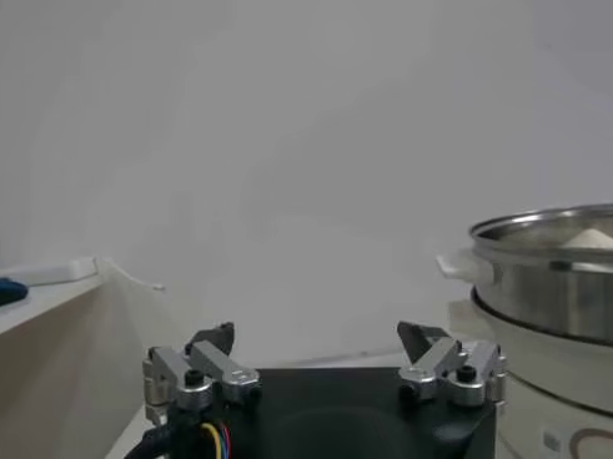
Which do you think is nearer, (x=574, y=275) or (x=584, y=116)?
(x=574, y=275)

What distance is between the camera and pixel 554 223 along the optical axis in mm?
523

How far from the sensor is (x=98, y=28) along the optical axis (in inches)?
25.35

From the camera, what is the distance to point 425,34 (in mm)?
653

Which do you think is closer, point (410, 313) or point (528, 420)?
point (528, 420)

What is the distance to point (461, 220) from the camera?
26.85 inches

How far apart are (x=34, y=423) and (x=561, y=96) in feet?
3.43

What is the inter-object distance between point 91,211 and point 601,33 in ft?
2.84

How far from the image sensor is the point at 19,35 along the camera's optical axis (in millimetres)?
643

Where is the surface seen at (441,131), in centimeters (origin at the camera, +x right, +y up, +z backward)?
(21.7, 15.8, -66.8)

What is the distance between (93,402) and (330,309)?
1.454 feet

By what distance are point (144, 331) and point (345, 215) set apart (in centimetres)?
39.2

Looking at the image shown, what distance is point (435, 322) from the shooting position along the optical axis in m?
0.70

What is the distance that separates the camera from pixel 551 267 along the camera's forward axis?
0.32m

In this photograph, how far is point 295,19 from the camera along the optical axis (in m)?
0.65

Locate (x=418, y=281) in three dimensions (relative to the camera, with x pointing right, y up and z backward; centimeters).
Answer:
(18.8, -8.7, -69.1)

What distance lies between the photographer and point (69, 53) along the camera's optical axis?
2.121ft

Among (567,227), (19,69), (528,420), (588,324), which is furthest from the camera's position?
(19,69)

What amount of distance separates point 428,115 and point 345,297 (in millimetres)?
326

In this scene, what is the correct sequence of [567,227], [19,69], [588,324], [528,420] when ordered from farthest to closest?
[19,69]
[567,227]
[528,420]
[588,324]

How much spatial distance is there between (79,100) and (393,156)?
20.41 inches

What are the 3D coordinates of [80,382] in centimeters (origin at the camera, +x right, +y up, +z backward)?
(-39.2, -26.4, -69.2)
